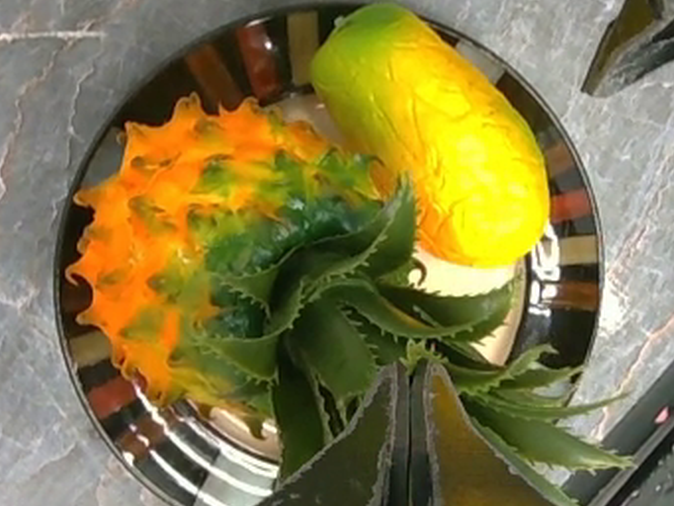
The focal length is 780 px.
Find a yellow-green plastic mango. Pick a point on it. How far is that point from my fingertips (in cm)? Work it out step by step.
Where the fingertips would meet: pixel (412, 380), depth: about 14.9 cm
Yellow-green plastic mango: pixel (412, 103), depth: about 26.6 cm
Ahead = object depth - fingertip depth = 26.6 - 14.9 = 11.7 cm
Right of the fingertips: about -0.1 cm
Down from the fingertips: about -8.0 cm
Distance = sqrt(ahead^2 + right^2 + down^2) = sqrt(11.7^2 + (-0.1)^2 + (-8.0)^2) = 14.2 cm
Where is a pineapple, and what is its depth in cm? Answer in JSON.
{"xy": [244, 261], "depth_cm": 21.8}
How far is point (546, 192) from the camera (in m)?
0.292
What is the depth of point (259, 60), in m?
0.294
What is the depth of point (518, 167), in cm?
28.1
